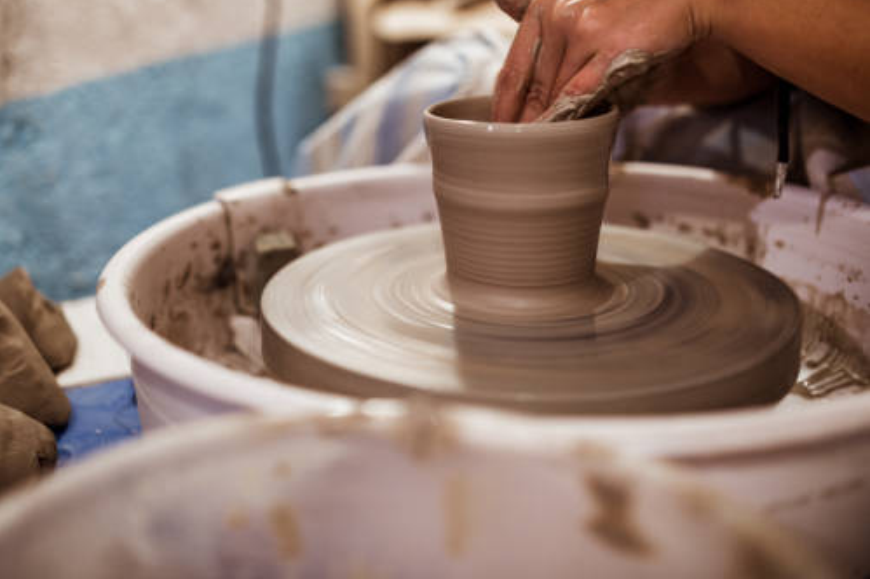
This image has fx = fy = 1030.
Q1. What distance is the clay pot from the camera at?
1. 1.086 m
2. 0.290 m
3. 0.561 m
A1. 3. 0.561 m

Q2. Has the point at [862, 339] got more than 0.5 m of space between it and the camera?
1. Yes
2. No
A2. 1. Yes

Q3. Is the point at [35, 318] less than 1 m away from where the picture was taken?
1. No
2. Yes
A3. 2. Yes

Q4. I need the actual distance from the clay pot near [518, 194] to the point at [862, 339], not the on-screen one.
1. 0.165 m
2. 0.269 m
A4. 2. 0.269 m

